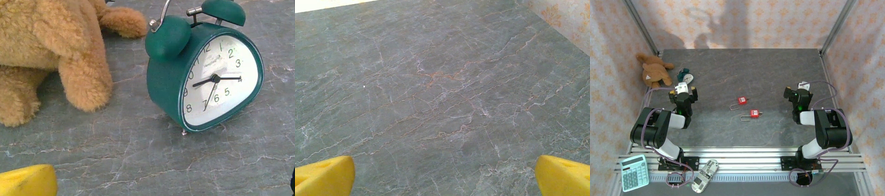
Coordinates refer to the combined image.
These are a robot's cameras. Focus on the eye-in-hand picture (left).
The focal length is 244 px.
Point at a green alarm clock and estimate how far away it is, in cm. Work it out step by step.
Location: (204, 78)
Edge pixels: (146, 74), (246, 36)
Apparent size = √((246 − 146)² + (74 − 36)²) = 107 px
True size ≈ 8.3 cm
Distance = focal length × true size ÷ apparent size = 244 × 8.3 ÷ 107 = 18.9 cm
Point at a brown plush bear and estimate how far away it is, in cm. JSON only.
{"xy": [35, 31], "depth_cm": 19.0}
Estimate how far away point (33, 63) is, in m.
0.222
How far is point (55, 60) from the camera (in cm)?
23.0
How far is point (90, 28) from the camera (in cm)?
24.5
